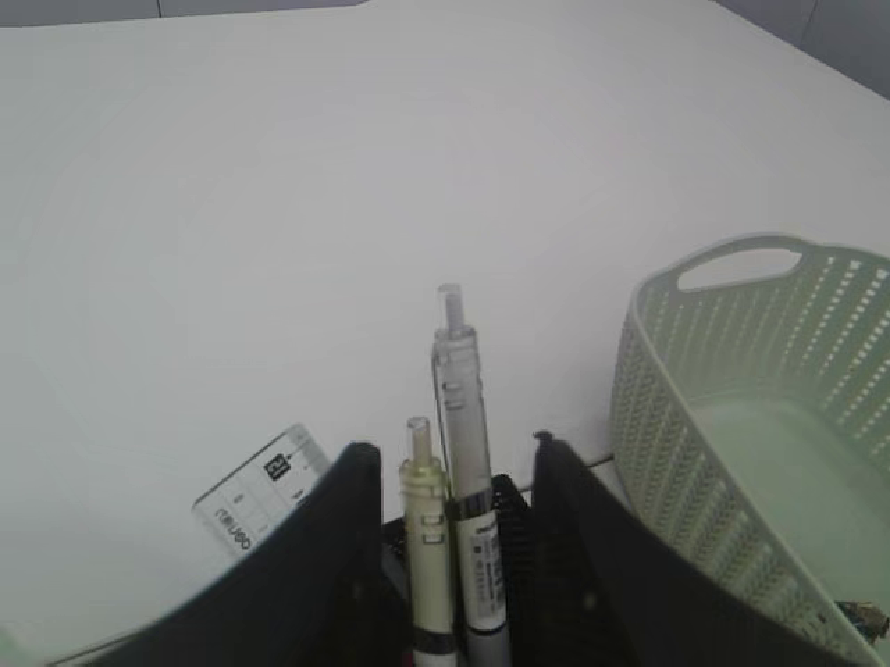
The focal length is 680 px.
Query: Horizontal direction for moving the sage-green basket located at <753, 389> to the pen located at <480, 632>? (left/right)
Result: left
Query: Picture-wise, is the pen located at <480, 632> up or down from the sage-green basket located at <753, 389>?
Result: down
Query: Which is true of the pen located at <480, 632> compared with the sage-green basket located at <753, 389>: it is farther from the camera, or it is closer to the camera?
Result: closer
